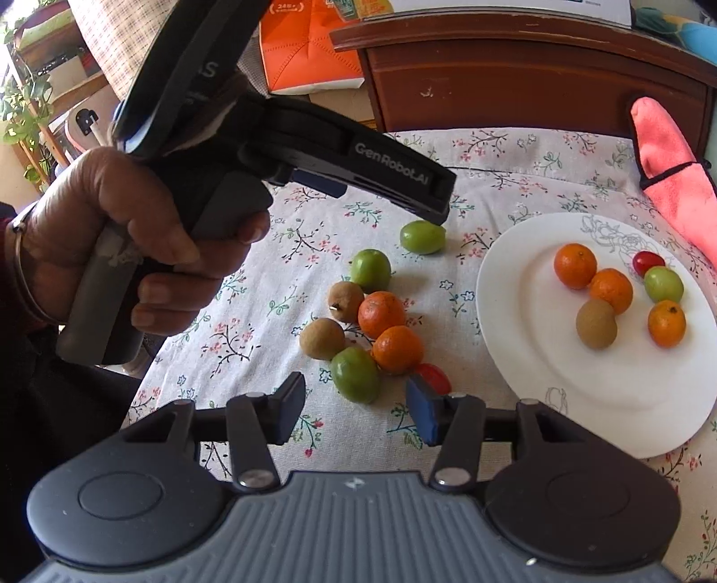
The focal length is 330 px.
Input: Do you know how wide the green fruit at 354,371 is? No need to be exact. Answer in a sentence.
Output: The estimated width of the green fruit at 354,371 is 3 cm.
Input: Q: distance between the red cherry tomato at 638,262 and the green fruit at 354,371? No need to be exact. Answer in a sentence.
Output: The 3D distance between the red cherry tomato at 638,262 and the green fruit at 354,371 comes to 24 cm.
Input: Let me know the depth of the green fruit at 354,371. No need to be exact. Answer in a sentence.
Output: Relative to the camera, the green fruit at 354,371 sits at a depth of 19 cm.
